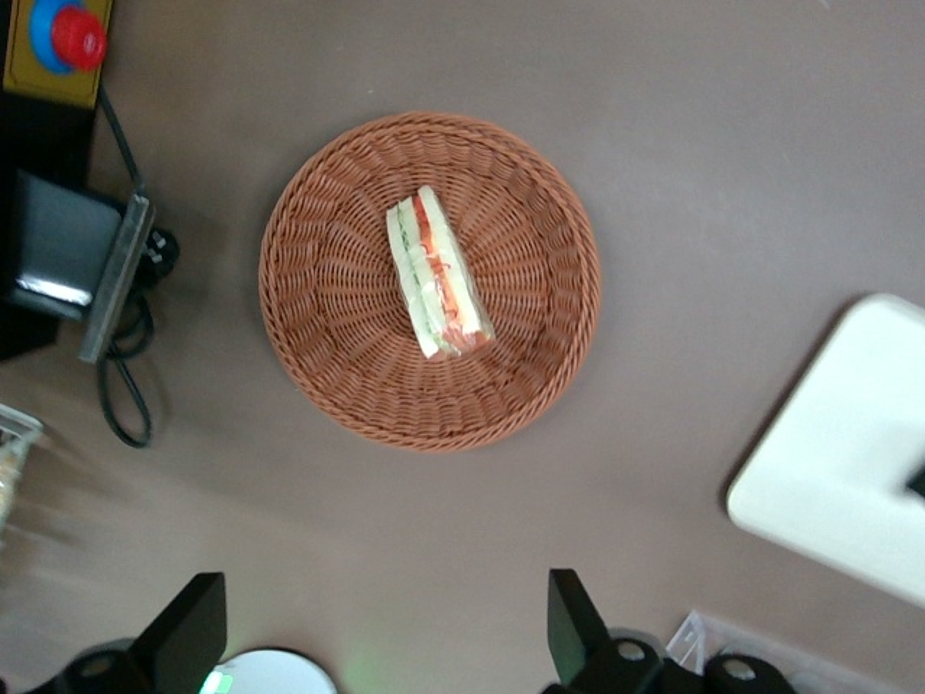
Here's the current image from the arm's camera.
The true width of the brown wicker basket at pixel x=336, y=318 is 0.289 m.
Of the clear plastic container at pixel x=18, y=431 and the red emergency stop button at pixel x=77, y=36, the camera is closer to the red emergency stop button.
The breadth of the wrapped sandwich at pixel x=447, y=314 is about 0.053 m.
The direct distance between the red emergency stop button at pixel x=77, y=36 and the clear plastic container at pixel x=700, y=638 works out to 0.826 m.
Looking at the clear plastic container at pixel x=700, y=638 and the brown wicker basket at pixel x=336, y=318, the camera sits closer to the brown wicker basket.
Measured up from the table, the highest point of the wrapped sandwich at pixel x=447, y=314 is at 0.131 m.
